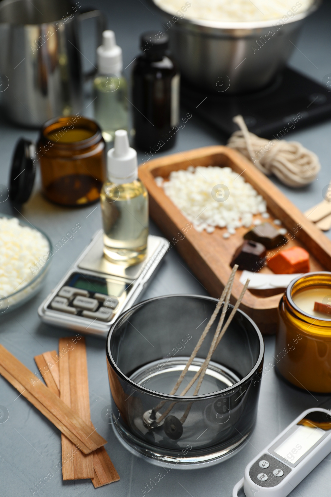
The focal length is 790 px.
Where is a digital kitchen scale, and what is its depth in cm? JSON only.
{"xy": [99, 288], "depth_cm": 57.4}
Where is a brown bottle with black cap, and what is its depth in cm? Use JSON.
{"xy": [155, 95], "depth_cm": 69.8}
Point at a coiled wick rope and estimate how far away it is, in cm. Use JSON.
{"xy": [276, 156], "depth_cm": 68.9}
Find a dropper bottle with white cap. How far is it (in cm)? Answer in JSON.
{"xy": [124, 205], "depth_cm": 57.6}
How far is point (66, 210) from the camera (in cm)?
67.4
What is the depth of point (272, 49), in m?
0.730
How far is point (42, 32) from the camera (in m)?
0.699
